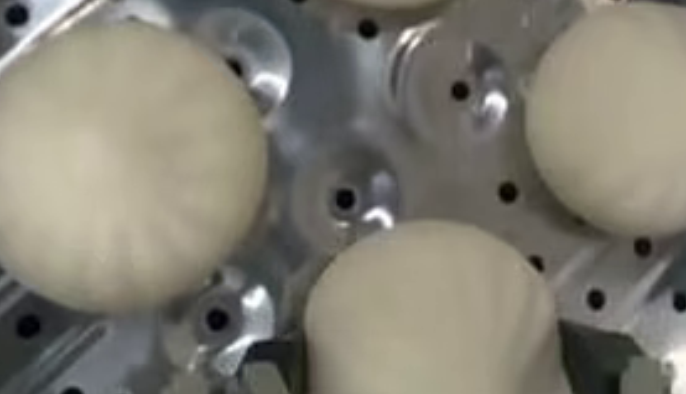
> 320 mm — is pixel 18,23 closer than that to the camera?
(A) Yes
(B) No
(A)
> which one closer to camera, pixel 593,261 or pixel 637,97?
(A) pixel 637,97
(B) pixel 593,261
(A)
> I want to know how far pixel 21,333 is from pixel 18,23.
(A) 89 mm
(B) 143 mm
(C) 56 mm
(A)
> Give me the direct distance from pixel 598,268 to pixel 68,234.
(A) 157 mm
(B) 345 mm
(A)
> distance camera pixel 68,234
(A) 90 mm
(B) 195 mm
(B)
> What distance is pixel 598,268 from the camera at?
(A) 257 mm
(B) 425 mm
(A)
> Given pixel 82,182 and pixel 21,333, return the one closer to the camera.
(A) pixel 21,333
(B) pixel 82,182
(B)
